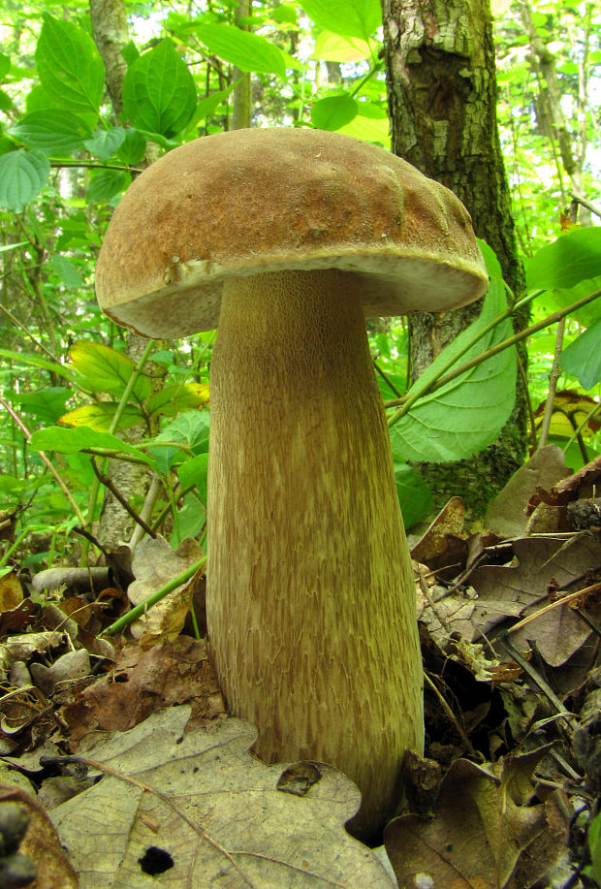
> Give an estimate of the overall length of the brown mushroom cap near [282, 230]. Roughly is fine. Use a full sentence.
The physical length of the brown mushroom cap near [282, 230] comes to roughly 79 mm.
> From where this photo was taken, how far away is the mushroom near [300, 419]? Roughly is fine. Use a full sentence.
The mushroom near [300, 419] has a depth from the camera of 189 mm.
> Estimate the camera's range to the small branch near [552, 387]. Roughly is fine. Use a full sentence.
The estimated depth of the small branch near [552, 387] from the camera is 303 mm.
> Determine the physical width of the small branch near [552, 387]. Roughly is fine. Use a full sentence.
The breadth of the small branch near [552, 387] is about 3 mm.
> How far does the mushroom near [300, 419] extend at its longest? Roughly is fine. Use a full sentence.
Taking its longest dimension, the mushroom near [300, 419] measures about 168 mm.
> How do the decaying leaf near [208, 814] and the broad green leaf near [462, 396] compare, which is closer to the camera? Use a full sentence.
The nearer to the camera, of the decaying leaf near [208, 814] and the broad green leaf near [462, 396], is the decaying leaf.
